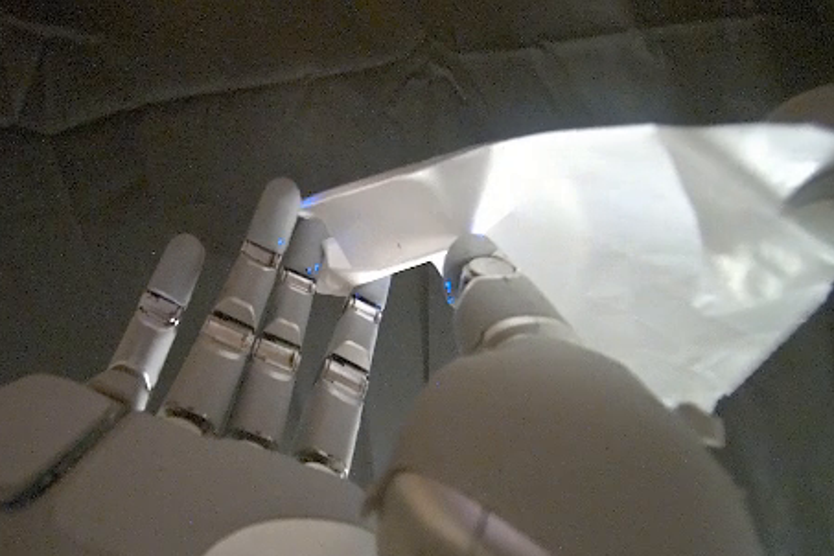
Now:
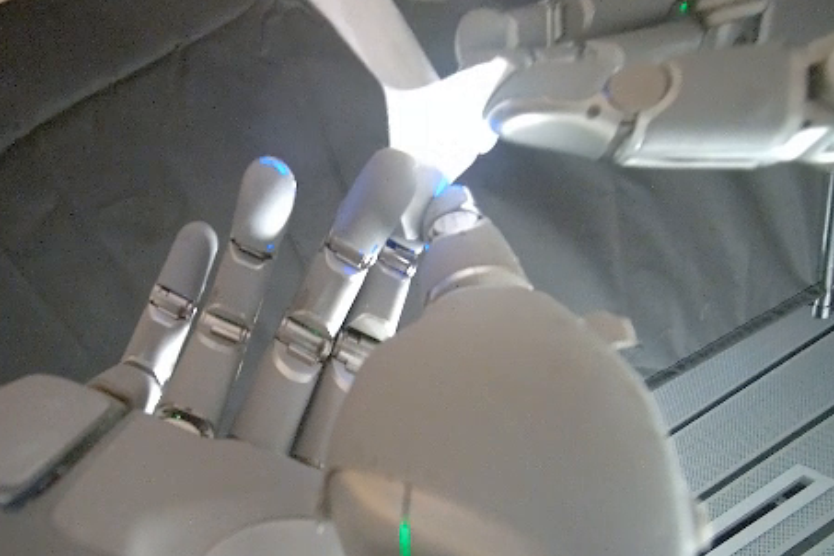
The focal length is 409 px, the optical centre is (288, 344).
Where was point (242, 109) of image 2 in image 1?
[350, 159]
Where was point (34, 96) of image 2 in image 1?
[151, 74]
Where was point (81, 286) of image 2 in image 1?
[134, 266]
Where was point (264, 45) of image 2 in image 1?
[397, 103]
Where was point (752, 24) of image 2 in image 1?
out of view
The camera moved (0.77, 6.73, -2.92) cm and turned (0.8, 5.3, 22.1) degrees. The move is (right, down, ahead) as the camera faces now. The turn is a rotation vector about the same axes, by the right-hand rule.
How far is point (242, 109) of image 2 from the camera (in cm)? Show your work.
Match in image 1: (350, 159)
Lens distortion: small, but non-square pixels can throw off triangulation
Depth by eye ≈ 46.0 cm
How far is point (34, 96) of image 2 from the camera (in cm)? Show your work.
Match in image 1: (151, 74)
Lens distortion: small, but non-square pixels can throw off triangulation
Depth by eye ≈ 40.8 cm
